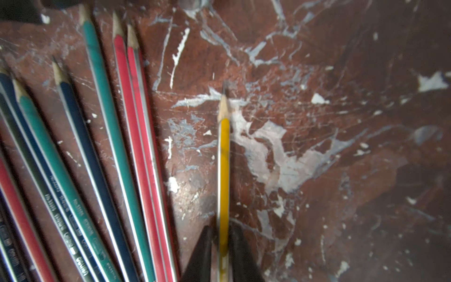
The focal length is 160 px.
Q: How close are the fingertips to the yellow pencil located at 223,115, distance-wise, in mm?
A: 65
Q: Measured only along the gripper's pointing direction, how far away from the fingertips is the red pencil located at 38,255, in mm?
A: 5
Q: Which way should the end effector shift to line up with the red pencil located at 38,255, left or right?
A: left
Q: Give the straight-line distance between the pencil point located at 132,42 and the tool tip. Measure in mm.
A: 115
